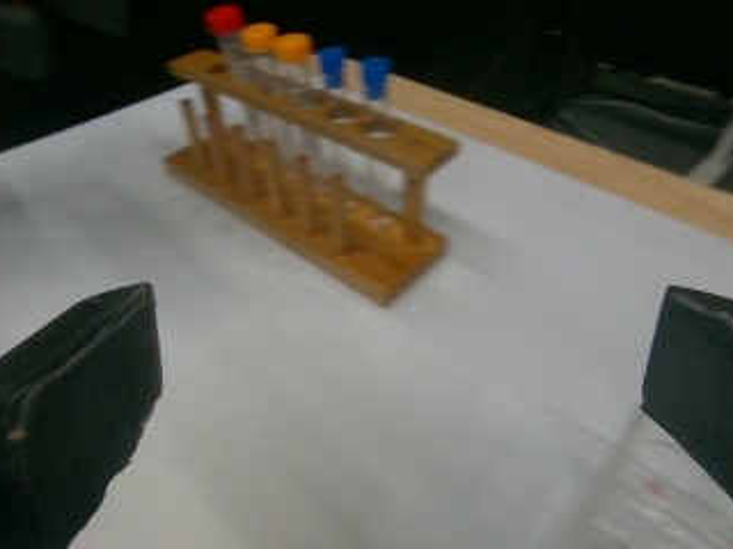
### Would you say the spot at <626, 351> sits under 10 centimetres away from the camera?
no

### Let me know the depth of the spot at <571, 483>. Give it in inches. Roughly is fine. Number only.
9

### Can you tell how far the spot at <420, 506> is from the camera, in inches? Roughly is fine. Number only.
9

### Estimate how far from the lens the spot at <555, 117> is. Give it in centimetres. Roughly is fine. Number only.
176

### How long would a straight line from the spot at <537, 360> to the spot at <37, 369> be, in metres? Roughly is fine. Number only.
0.26

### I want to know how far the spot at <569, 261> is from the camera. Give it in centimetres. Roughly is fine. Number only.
34

